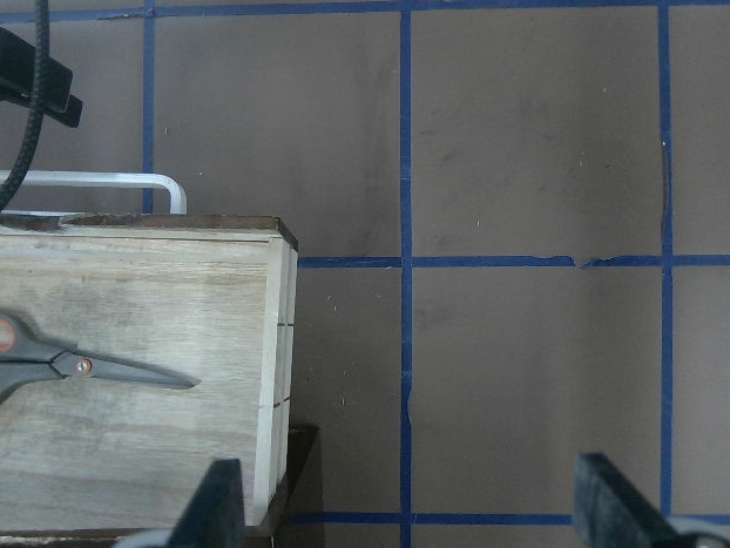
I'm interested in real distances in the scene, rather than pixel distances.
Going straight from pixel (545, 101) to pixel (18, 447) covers 0.52 m.
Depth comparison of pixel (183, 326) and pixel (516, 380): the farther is pixel (516, 380).
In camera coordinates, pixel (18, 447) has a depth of 0.39 m.
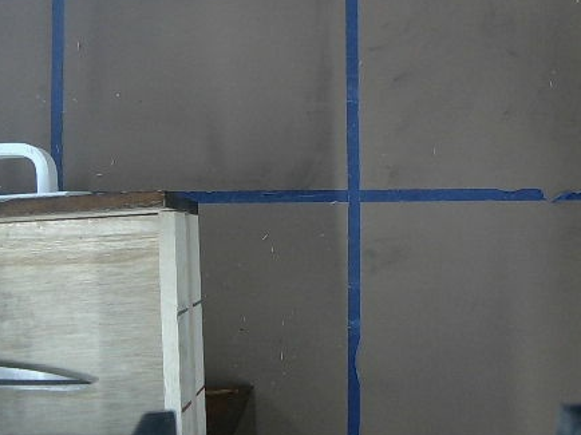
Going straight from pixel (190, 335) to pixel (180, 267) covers 0.04 m.
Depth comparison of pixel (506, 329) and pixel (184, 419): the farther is pixel (506, 329).
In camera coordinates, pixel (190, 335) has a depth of 0.38 m.
